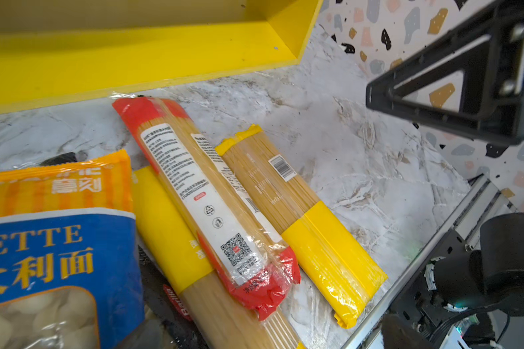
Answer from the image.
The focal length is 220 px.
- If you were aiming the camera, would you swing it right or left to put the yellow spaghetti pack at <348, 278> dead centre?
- right
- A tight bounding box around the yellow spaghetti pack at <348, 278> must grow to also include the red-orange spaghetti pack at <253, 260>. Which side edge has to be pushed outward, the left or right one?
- left
